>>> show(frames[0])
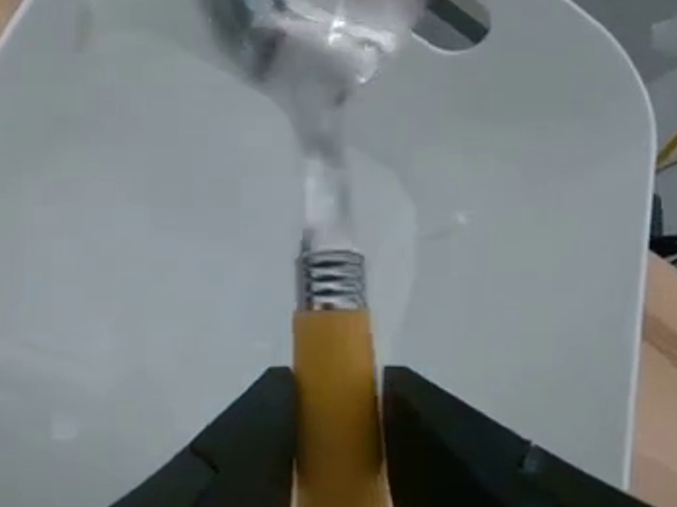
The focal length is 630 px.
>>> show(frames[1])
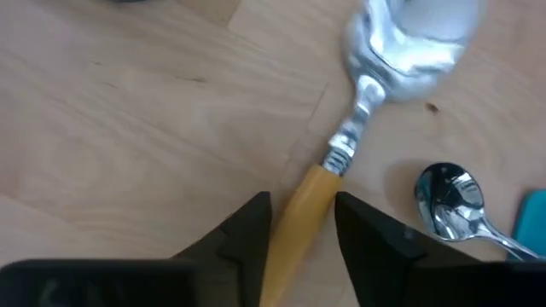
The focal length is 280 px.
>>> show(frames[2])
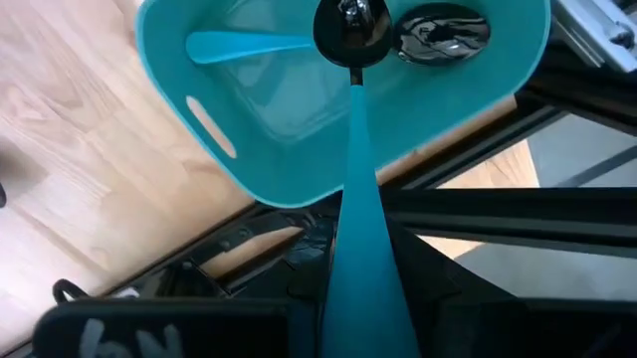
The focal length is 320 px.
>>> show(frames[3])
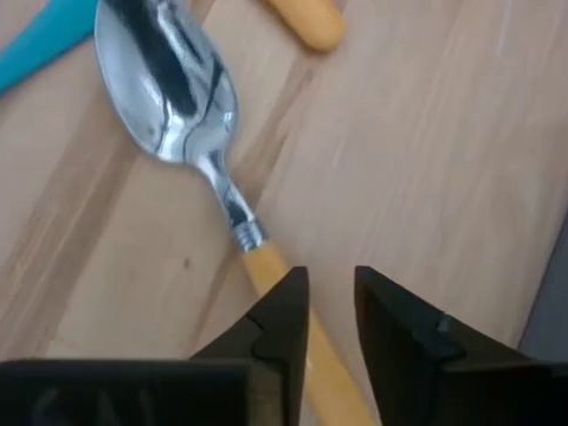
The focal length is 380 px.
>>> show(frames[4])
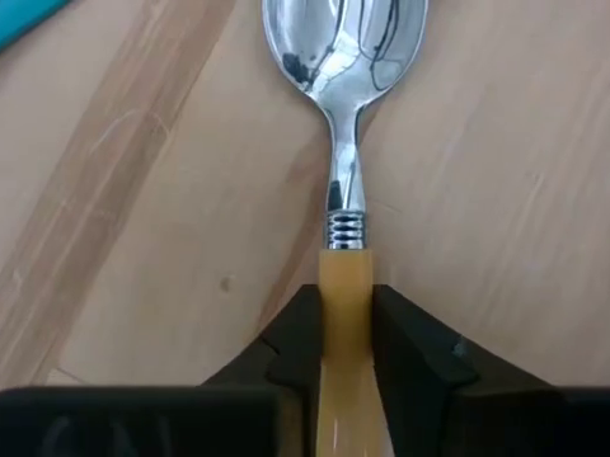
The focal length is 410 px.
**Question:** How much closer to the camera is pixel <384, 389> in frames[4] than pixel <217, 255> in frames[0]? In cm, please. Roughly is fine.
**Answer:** 9 cm

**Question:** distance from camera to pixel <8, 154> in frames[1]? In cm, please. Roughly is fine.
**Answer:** 9 cm

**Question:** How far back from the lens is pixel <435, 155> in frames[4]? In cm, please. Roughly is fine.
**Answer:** 9 cm

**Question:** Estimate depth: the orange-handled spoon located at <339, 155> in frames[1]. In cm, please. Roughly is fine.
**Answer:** 10 cm

